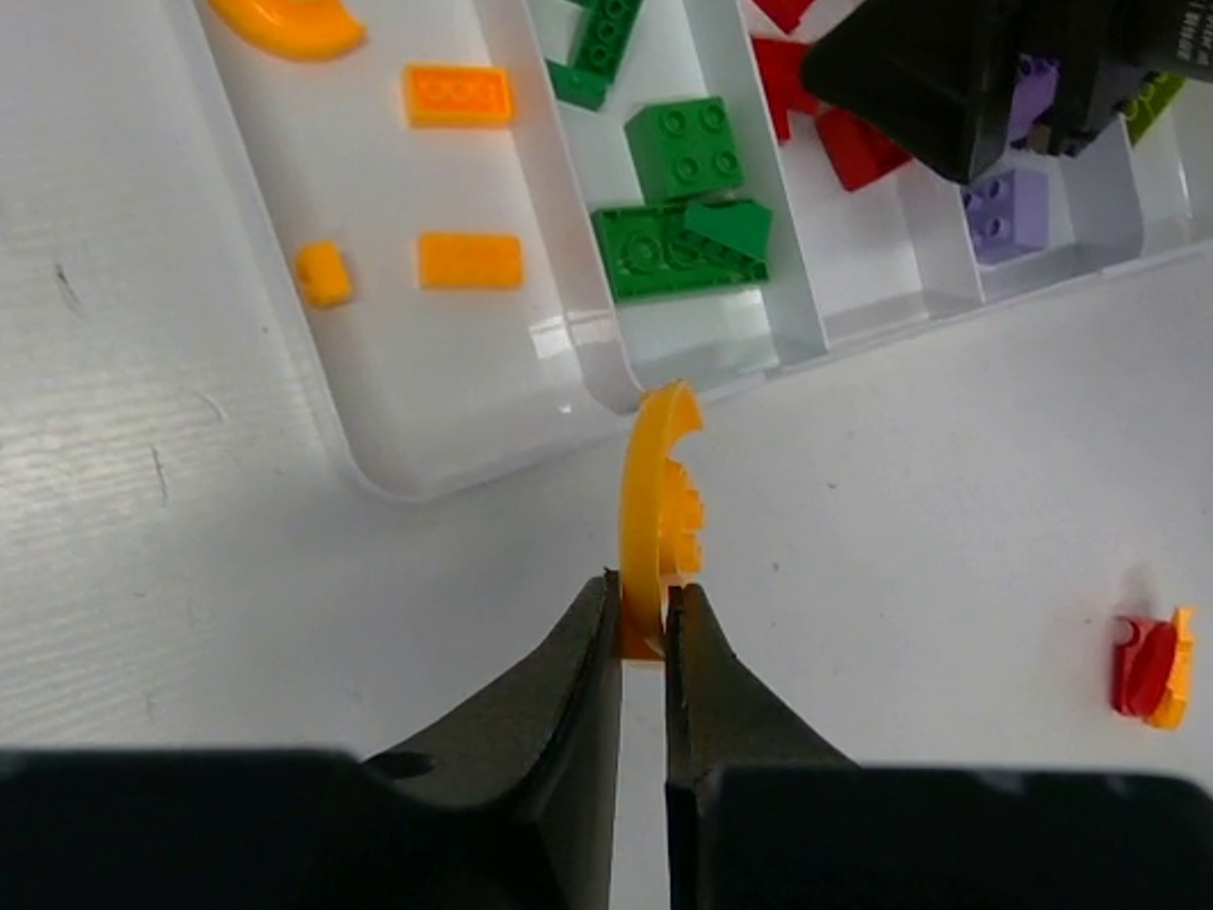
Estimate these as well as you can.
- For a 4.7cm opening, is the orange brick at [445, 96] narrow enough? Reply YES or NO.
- YES
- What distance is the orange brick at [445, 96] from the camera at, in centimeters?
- 28.1cm
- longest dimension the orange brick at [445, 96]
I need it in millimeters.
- 34mm
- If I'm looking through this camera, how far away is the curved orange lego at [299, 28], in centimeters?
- 26.3cm
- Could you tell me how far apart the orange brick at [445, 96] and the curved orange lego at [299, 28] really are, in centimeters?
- 4.5cm
